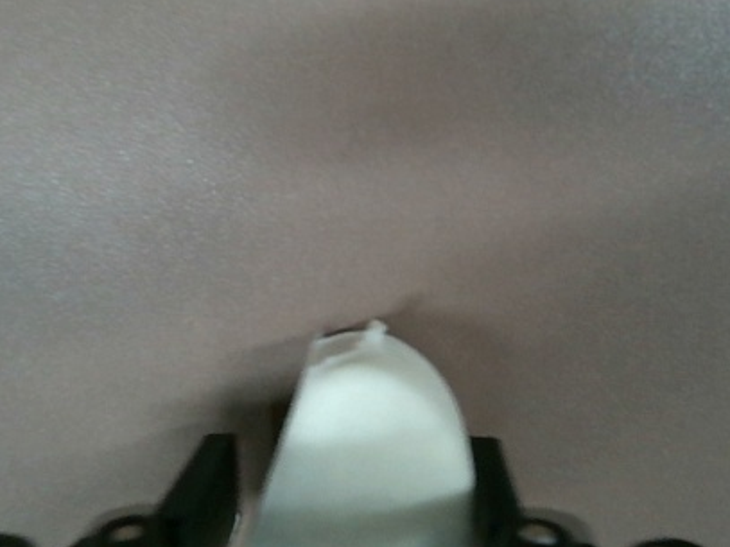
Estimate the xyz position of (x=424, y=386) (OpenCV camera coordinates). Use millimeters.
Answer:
(12, 22, 138)

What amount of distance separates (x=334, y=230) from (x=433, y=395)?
0.04 metres

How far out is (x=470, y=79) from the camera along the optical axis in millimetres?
144

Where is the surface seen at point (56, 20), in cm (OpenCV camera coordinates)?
(-6.4, -5.2, 14.3)

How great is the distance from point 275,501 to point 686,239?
4.02 inches

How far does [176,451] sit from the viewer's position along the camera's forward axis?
0.529ft

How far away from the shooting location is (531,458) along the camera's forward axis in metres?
0.16

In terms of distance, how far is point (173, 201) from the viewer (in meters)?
0.15

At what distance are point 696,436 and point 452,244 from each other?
0.07 metres

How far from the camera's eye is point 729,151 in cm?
14.5

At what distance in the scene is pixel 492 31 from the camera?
14.1 centimetres

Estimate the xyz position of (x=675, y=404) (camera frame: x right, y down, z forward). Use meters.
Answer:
(0.071, 0.030, 0.157)

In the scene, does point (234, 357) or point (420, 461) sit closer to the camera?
point (420, 461)

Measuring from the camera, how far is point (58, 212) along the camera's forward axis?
15.1 centimetres

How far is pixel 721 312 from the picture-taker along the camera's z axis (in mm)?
152

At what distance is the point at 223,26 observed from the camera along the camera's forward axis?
0.468 ft

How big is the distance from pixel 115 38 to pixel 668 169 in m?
0.12

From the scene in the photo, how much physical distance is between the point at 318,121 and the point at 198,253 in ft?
0.13

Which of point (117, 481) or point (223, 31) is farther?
point (117, 481)

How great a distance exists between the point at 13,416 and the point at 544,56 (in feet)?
0.46
